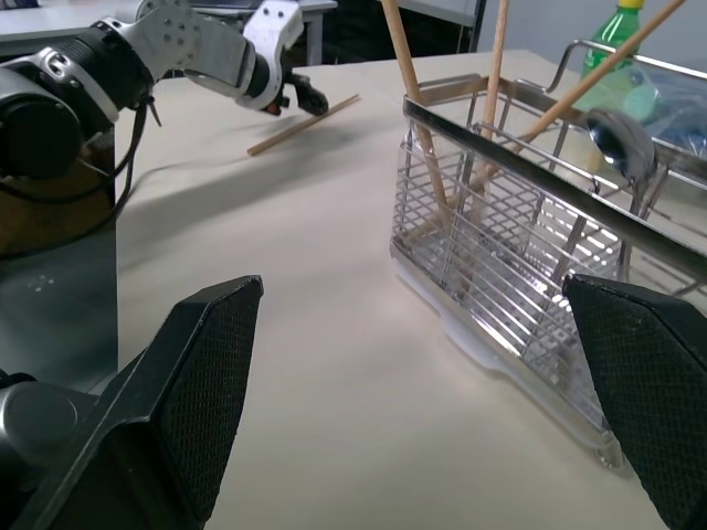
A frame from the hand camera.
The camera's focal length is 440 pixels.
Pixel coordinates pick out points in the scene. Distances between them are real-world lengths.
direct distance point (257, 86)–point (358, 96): 9.9 in
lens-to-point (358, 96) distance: 25.9 in
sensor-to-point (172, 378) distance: 2.4 in
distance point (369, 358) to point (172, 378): 9.3 in
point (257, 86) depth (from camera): 17.5 in
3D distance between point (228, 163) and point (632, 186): 15.5 in
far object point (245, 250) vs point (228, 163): point (228, 163)
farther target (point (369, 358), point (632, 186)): point (369, 358)
